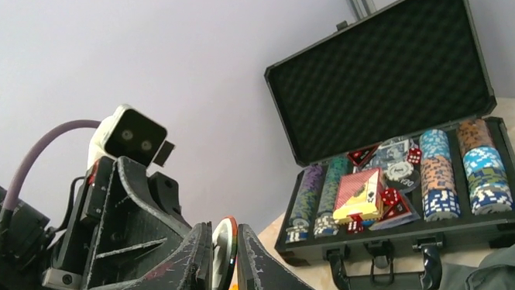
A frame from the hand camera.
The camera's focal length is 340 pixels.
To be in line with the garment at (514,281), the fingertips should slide 28.2 cm right.
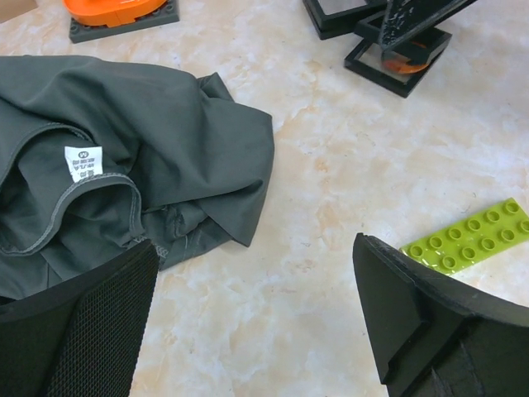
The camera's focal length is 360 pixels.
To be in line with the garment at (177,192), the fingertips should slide 6.1 cm left.
